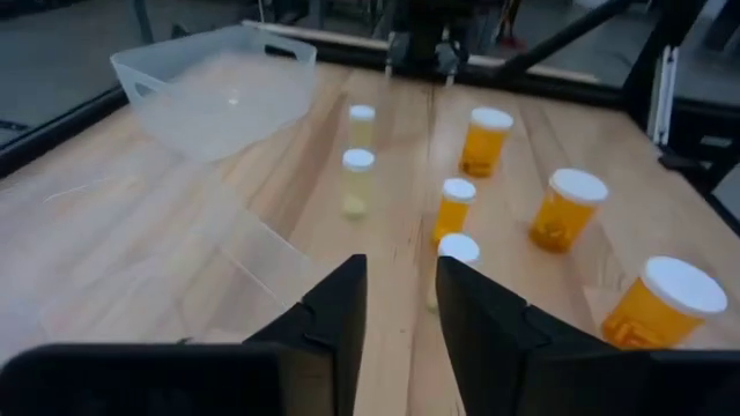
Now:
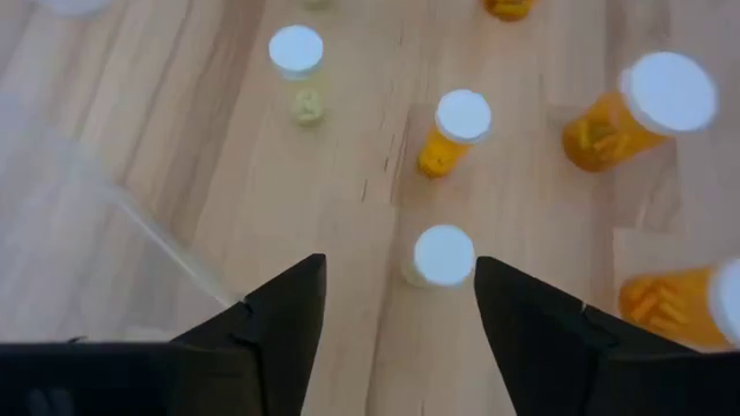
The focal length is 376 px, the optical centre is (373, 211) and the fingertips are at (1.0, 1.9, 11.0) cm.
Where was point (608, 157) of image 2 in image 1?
[562, 238]
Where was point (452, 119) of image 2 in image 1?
[453, 189]
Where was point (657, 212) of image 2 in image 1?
[610, 278]
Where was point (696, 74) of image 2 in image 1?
[590, 177]
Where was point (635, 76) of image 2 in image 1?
[556, 177]
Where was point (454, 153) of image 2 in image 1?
[458, 210]
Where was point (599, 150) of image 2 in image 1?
[555, 237]
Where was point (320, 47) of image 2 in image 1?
[373, 158]
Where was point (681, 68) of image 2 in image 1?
[581, 175]
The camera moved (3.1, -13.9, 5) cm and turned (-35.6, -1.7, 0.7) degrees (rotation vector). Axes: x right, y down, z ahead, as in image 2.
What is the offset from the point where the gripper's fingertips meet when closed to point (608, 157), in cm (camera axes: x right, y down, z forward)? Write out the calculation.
In image 1: (562, 238)
Lens distortion: small
With the camera's turn undone = (562, 238) rotated by (35.6, 1.7, -0.7) degrees = (610, -24)
Parallax in y = -24 - 157 = -181 px
Pixels from centre = -24 - 211 = -235 px
Depth = (focal length × move down - pixels from centre × move ahead) / parallax = (376 × (-13.9) - (-235) × 5) / (-181) = (-5226.4 - (-1175)) / (-181) = -4051.4 / (-181) = 22.4 cm
Right of the camera ≈ 14.2 cm
Down from the camera ≈ -3.3 cm
Offset = (right, down, depth) - fingertips = (14.2, -3.3, 22.4) - (1.0, 1.9, 11.0) = (13.2, -5.2, 11.4) cm
Between the fingers? no
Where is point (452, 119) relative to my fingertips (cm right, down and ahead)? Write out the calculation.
In image 1: (453, 189)
Lens distortion: small
With the camera's turn undone = (453, 189) rotated by (35.6, 1.7, -0.7) degrees = (488, -96)
Parallax in y = -96 - 119 = -215 px
Pixels from centre = -96 - 211 = -307 px
Depth = (focal length × move down - pixels from centre × move ahead) / parallax = (376 × (-13.9) - (-307) × 5) / (-215) = (-5226.4 - (-1535)) / (-215) = -3691.4 / (-215) = 17.2 cm
Right of the camera = (x - centre x) × depth / focal length = (452 - 373) × 17.2 / 376 = 3.6 cm
Down from the camera = (y - centre y) × depth / focal length = (119 - 211) × 17.2 / 376 = -4.2 cm
Offset = (right, down, depth) - fingertips = (3.6, -4.2, 17.2) - (1.0, 1.9, 11.0) = (2.6, -6.1, 6.2) cm
Between the fingers? no
